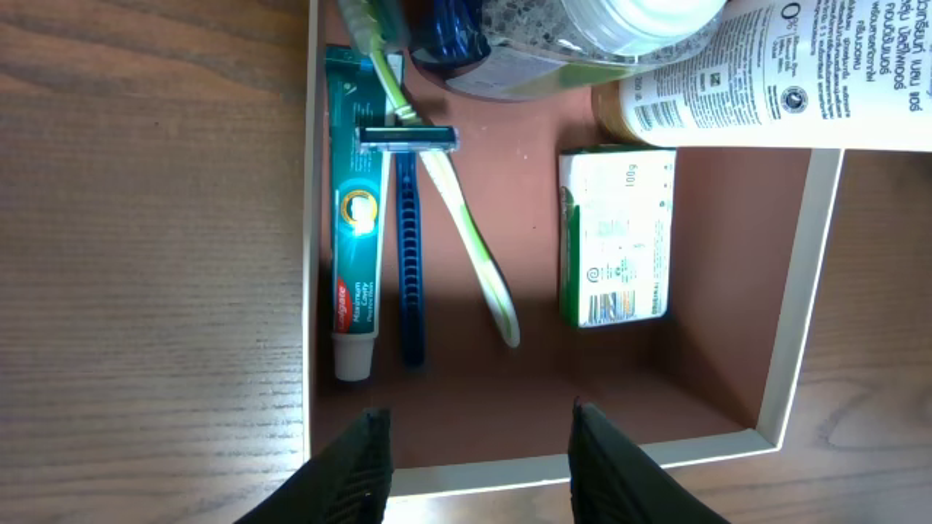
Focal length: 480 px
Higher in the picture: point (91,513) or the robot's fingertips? the robot's fingertips
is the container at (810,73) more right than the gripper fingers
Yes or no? yes
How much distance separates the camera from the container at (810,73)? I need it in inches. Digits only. 5.3
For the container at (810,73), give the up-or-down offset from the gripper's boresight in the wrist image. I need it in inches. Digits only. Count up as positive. 2.4
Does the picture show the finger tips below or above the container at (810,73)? below
